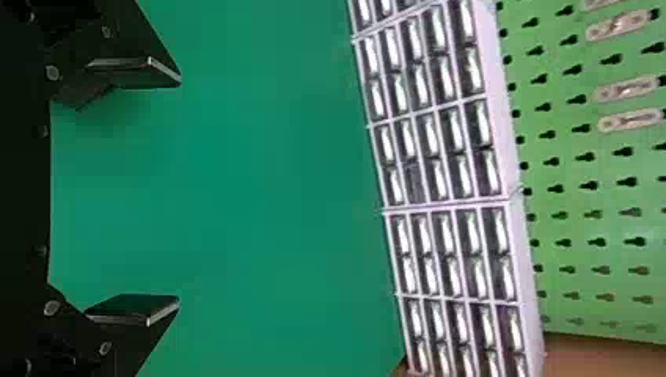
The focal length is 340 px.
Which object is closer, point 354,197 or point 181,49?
point 181,49

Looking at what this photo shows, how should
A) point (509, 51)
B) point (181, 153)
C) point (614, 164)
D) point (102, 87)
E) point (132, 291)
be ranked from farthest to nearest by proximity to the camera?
point (509, 51) → point (614, 164) → point (181, 153) → point (132, 291) → point (102, 87)

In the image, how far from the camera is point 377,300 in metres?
0.613

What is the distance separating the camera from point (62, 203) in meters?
0.270

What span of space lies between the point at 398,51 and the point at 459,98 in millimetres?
138

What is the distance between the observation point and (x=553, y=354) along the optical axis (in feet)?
2.087

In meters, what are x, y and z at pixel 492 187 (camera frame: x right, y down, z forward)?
(0.246, -0.006, 0.528)

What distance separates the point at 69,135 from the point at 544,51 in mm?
695

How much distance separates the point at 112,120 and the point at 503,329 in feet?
2.004

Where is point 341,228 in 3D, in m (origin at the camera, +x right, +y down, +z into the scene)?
(0.011, 0.060, 0.554)

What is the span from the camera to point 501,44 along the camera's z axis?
24.64 inches

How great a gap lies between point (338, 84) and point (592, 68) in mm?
421

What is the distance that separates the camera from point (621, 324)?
1.913 ft

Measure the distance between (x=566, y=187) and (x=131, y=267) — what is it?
672mm

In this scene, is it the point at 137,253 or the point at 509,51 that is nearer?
the point at 137,253

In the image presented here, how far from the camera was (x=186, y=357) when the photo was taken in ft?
1.101

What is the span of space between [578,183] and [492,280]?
0.237 meters

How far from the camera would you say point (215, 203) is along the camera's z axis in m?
0.380

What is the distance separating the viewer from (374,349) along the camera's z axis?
59.2cm

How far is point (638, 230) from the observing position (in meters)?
0.550

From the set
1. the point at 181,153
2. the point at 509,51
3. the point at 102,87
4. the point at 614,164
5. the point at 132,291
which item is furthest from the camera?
the point at 509,51

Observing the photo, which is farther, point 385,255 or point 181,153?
point 385,255

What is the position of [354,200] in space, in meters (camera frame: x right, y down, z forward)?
(0.034, 0.015, 0.590)
